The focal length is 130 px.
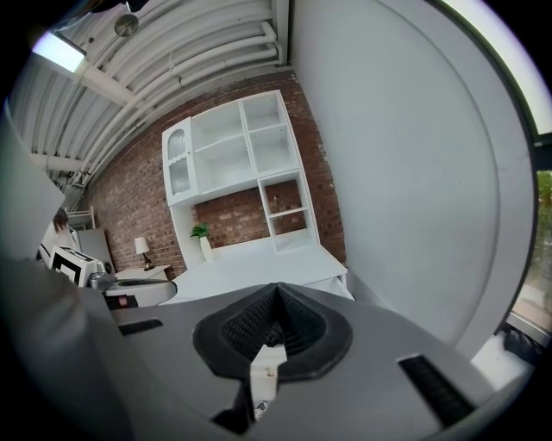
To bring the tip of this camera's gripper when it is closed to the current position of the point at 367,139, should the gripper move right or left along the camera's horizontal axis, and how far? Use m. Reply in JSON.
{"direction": "right", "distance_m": 0.468}

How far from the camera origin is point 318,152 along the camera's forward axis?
1.070 meters

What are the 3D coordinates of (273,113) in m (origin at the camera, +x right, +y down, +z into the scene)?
(-0.033, -0.953, 0.973)

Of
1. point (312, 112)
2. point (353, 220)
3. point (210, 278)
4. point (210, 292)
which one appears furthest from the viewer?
point (312, 112)

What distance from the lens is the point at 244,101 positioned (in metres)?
0.760

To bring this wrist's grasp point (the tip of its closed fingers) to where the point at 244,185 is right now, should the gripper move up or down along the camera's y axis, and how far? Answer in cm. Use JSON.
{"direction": "up", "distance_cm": 30.2}

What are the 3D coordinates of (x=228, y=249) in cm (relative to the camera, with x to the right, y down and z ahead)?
(-42.7, 25.9, 109.6)

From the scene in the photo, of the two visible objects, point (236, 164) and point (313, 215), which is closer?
point (313, 215)

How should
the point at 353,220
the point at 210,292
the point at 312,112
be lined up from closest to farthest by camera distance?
the point at 210,292 → the point at 353,220 → the point at 312,112

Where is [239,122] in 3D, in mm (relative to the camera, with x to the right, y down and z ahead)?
(-343, -877, 991)

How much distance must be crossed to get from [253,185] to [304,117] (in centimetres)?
84.2

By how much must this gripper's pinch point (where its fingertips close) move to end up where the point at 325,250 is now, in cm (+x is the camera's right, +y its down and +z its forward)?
(28.0, 11.9, 60.2)

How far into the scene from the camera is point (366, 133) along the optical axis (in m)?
0.516

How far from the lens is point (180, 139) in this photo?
0.776 meters

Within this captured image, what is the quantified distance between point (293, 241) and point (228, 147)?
2.883 feet

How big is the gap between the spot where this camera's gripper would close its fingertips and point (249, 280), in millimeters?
553

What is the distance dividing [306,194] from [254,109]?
0.838m

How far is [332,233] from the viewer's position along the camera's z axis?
1.132 m

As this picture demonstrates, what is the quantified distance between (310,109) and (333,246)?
134.5cm

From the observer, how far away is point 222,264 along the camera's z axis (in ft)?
2.845

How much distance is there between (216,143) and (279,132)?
46.3 cm

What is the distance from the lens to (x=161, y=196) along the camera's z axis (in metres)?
1.154

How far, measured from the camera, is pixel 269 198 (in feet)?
3.663

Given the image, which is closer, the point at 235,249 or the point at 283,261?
the point at 283,261

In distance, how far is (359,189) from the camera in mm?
746

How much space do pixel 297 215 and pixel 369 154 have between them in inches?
27.93
